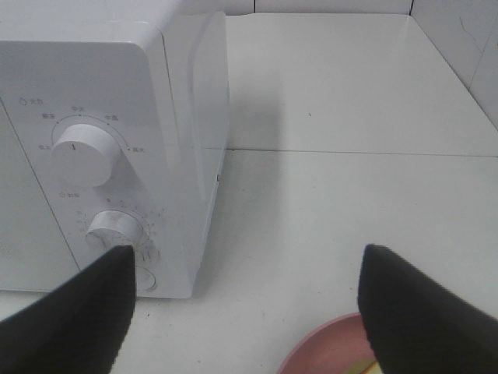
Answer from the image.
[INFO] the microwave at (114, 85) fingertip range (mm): 148
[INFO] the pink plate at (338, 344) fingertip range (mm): 236
